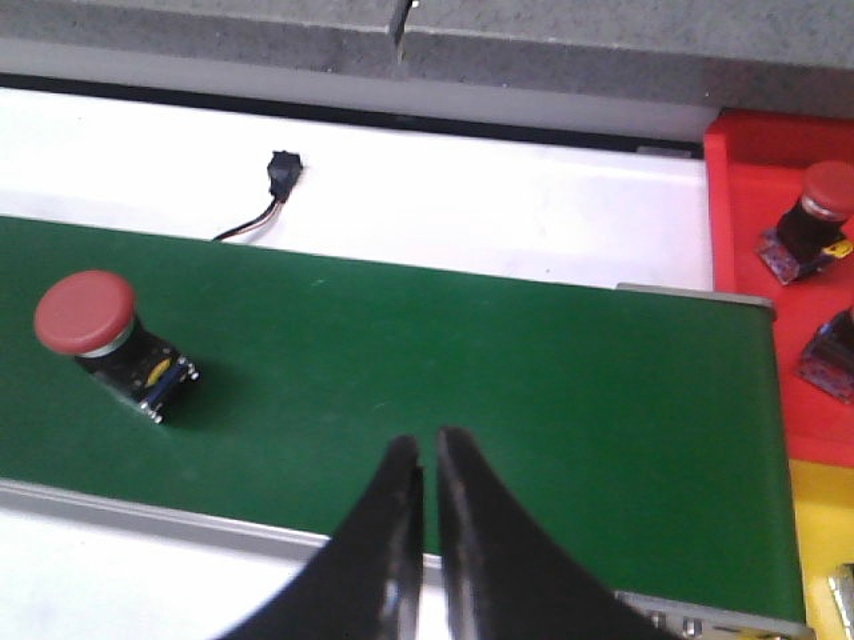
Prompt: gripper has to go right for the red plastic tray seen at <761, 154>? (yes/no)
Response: yes

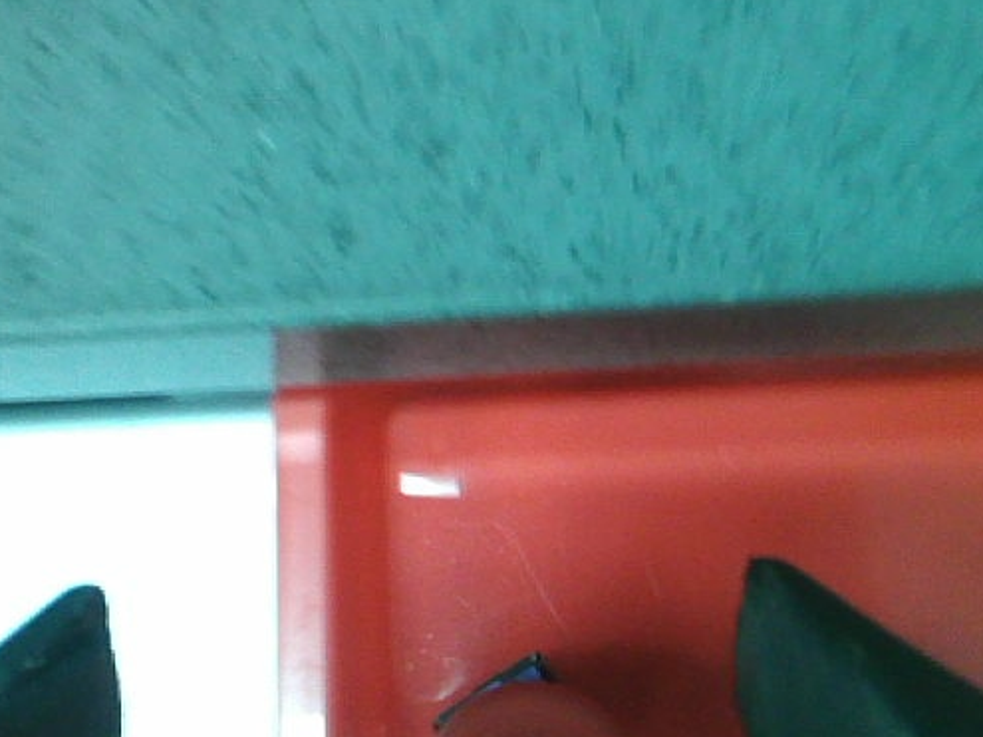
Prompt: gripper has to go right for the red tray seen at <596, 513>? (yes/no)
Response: yes

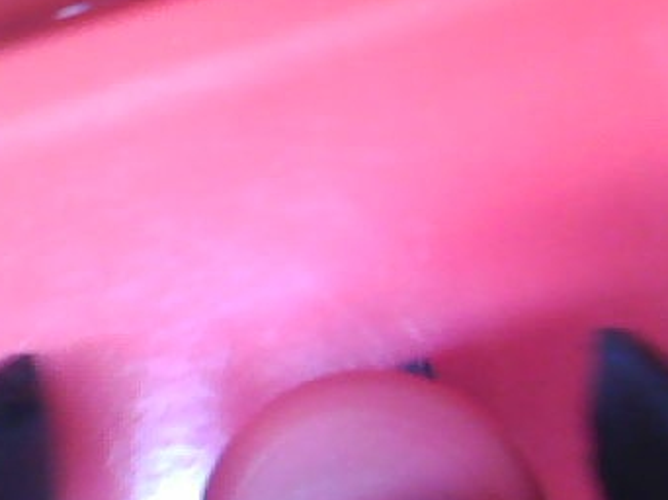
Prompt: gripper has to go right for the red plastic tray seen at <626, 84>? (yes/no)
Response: yes

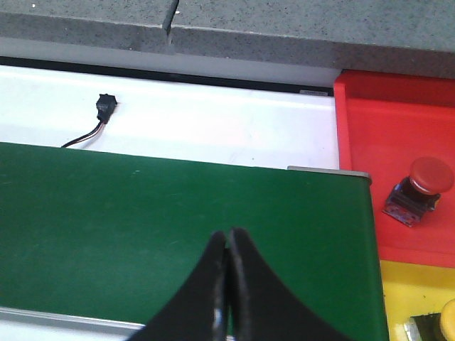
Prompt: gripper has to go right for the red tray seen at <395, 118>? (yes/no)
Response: yes

